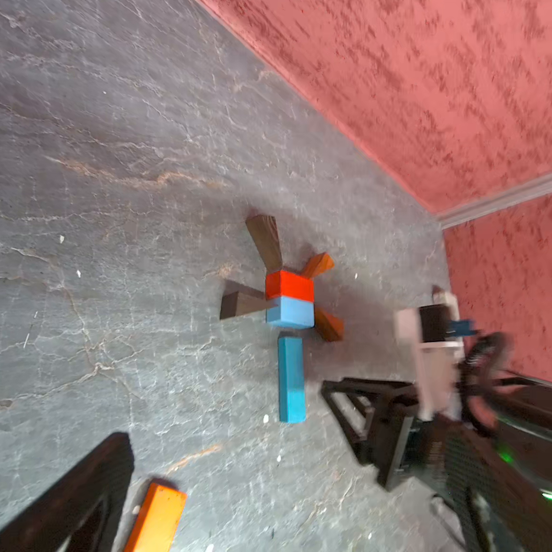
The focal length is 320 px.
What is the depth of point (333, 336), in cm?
45.0
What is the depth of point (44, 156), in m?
0.27
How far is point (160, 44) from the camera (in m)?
0.38
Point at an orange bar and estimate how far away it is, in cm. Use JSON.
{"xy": [164, 505], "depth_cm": 25.4}
